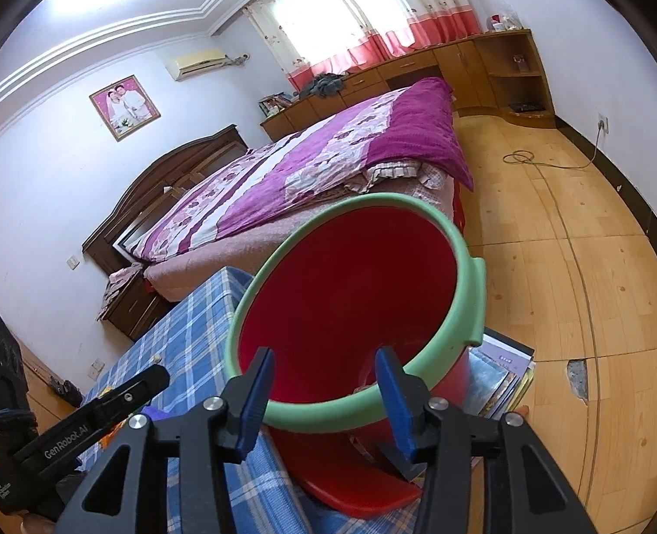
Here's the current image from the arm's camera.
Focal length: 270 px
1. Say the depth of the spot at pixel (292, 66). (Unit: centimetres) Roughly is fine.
261
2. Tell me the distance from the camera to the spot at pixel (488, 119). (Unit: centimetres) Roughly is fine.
182
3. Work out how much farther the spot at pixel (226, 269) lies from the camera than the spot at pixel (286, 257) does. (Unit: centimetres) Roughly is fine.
15
